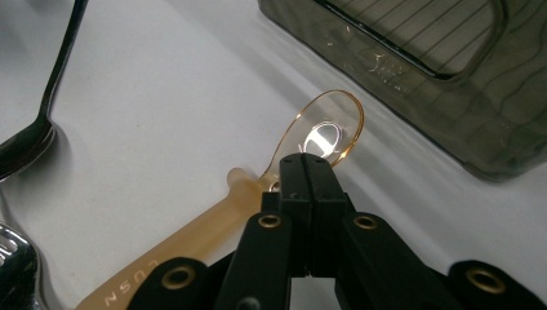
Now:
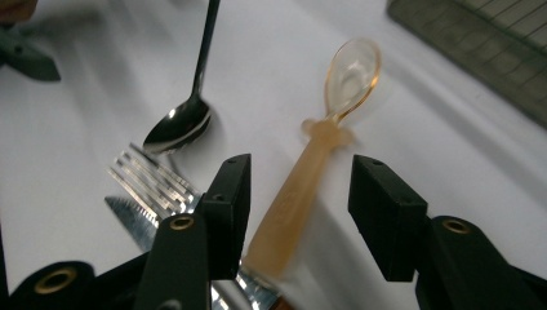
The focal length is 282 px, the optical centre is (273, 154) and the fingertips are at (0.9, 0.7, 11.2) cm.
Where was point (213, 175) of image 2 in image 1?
[52, 215]
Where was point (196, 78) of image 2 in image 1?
[46, 96]
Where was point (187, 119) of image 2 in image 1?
[22, 147]
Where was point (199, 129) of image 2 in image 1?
[32, 159]
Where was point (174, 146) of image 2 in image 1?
out of view
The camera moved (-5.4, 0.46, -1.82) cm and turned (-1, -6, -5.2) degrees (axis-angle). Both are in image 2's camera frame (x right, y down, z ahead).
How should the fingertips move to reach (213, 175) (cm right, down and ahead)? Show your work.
Same point in image 1: (52, 215)
Lens distortion: small
Corrected for the turn = (52, 215) rotated by (1, 6, 5.2) degrees = (93, 188)
Shift in x = 93 − 213 = -120 px
Pixels from centre = 93 − 273 = -180 px
Depth = (focal length × move right − pixels from centre × move ahead) / shift = (282 × (-5.4) − (-180) × (-1.82)) / (-120) = (-1522.8 − 327.6) / (-120) = -1850.4 / (-120) = 15.4 cm
Right of the camera = (x − centre x) × depth / focal length = (213 − 273) × 15.4 / 282 = -3.3 cm
Down from the camera = (y − centre y) × depth / focal length = (175 − 154) × 15.4 / 282 = 1.1 cm
From the fingertips = (right, down, depth) − fingertips = (-3.3, 1.1, 15.4) − (0.9, 0.7, 11.2) = (-4.2, 0.4, 4.2) cm
Would the fingertips close on that exact spot? no
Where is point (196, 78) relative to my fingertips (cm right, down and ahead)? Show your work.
Same point in image 1: (46, 96)
Lens distortion: small
Corrected for the turn = (46, 96) rotated by (1, 6, 5.2) degrees = (96, 78)
Shift in x = 96 − 196 = -100 px
Pixels from centre = 96 − 273 = -177 px
Depth = (focal length × move right − pixels from centre × move ahead) / shift = (282 × (-5.4) − (-177) × (-1.82)) / (-100) = (-1522.8 − 322.14) / (-100) = -1844.94 / (-100) = 18.4 cm
Right of the camera = (x − centre x) × depth / focal length = (196 − 273) × 18.4 / 282 = -5.0 cm
Down from the camera = (y − centre y) × depth / focal length = (78 − 154) × 18.4 / 282 = -5.0 cm
From the fingertips = (right, down, depth) − fingertips = (-5.0, -5.0, 18.4) − (0.9, 0.7, 11.2) = (-5.9, -5.7, 7.2) cm
Would the fingertips close on that exact spot? no
